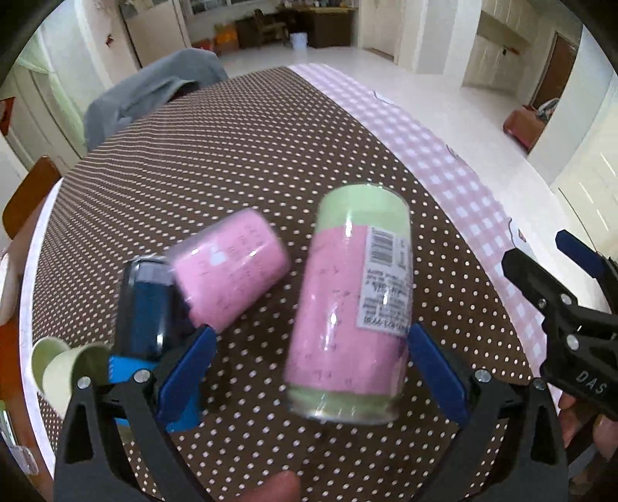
(1) If the dotted cloth @ (239, 154) were pushed to the tall cup @ (349, 305), would it move closer to the viewer or farther from the viewer?
Solution: closer
(2) in this photo, which way does the tall cup @ (349, 305) have to slide to end up at the dark blue cup @ (148, 309): right or left?
Solution: left
(3) Relative to the camera, is the dark blue cup @ (148, 309) closer or farther than the dotted cloth @ (239, 154)?
Solution: closer
(4) In this wrist-camera image, is the dotted cloth @ (239, 154) farther from the camera than the small pink cup @ (230, 270) or closer to it?
Solution: farther
